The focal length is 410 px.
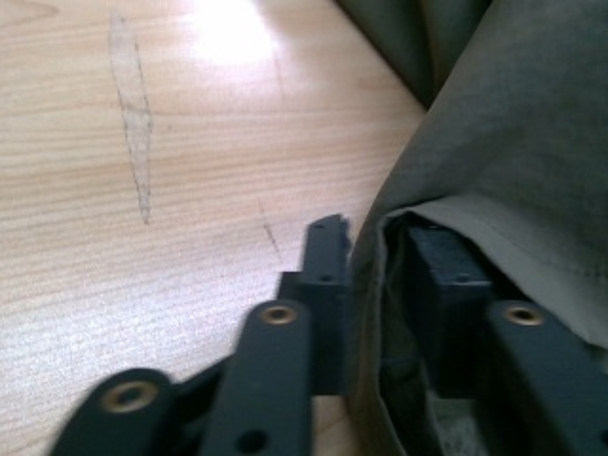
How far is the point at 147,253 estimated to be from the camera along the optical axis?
5.06 inches

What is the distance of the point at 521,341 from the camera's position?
2.40 inches

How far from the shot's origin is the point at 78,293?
0.120m

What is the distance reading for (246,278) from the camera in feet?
0.427

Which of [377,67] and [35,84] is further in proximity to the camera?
[377,67]

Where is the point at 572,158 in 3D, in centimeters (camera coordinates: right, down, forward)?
(6.7, -1.7, 9.7)

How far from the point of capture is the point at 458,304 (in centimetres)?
7.2

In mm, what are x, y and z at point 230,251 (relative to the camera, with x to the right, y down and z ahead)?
(-23, 8, 133)

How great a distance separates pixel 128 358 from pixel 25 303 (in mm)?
32

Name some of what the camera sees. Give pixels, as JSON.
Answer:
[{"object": "garment", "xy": [563, 162]}]

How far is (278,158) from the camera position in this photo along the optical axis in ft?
0.498

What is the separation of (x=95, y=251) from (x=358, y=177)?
0.296 ft

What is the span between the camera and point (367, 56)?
184 millimetres

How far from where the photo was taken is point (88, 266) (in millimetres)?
124

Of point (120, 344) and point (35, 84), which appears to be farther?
point (35, 84)

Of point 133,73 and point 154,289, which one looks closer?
point 154,289

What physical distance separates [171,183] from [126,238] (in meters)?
0.023

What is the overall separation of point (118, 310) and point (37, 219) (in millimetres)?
38
